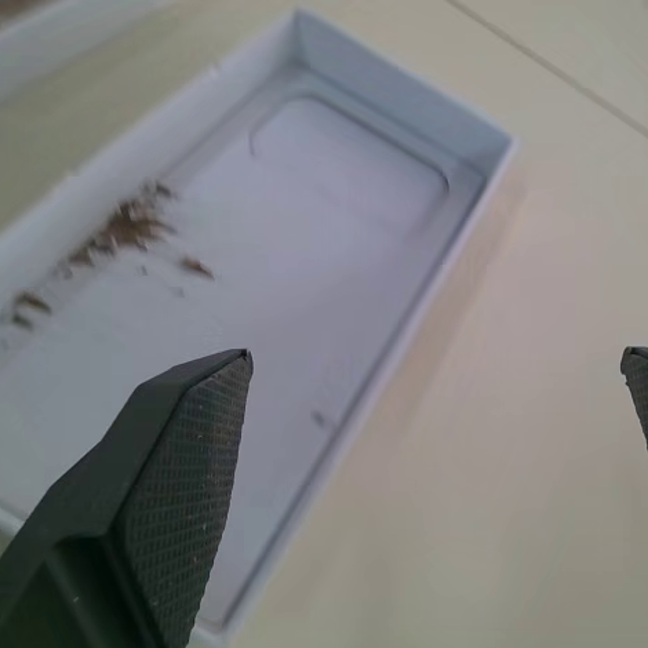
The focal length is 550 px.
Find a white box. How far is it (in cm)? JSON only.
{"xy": [332, 179], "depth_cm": 22.0}
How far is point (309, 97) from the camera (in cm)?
24.2
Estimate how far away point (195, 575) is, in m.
0.072
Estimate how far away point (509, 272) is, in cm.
22.1
